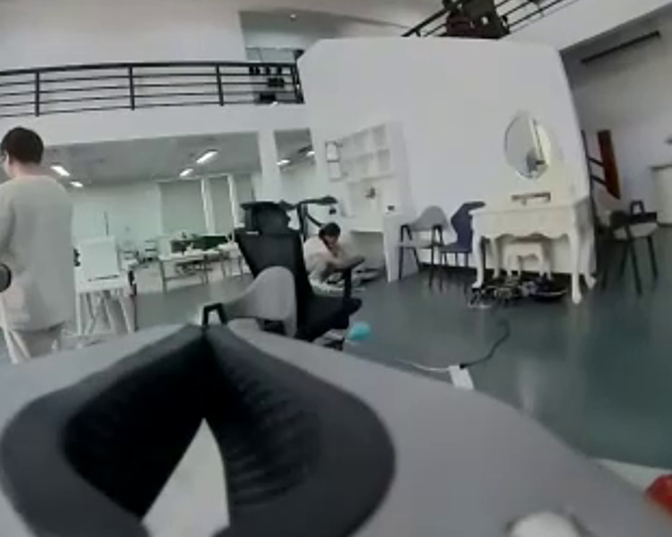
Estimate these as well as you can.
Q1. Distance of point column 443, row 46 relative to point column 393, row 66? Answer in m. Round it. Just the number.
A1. 0.8

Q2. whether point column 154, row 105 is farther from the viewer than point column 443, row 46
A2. Yes.

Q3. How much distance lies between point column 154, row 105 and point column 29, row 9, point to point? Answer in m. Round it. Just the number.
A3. 2.8

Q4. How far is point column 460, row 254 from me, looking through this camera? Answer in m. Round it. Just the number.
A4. 4.0

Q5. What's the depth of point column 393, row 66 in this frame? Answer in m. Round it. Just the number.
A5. 3.9

